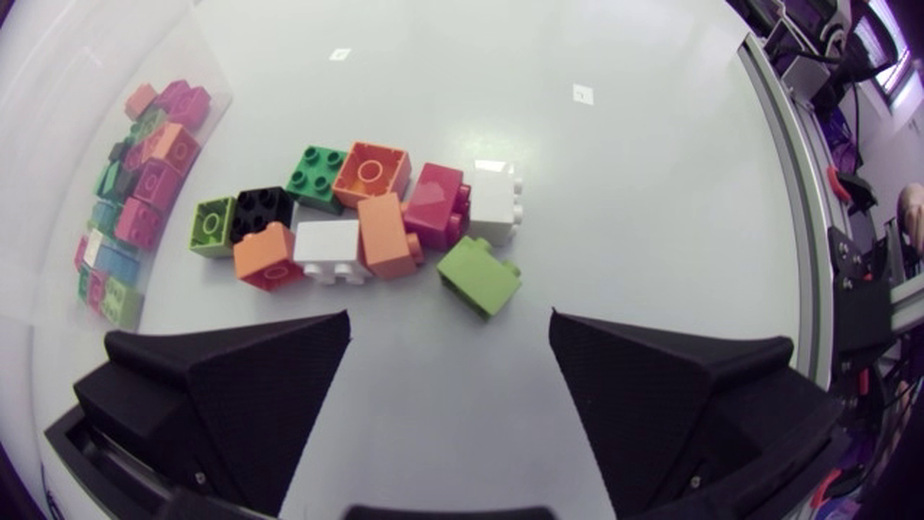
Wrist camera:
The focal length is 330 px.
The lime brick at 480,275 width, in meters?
0.022 meters.
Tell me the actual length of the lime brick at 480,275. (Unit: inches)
1.3 inches.
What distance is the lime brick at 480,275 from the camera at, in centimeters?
13.3 centimeters.
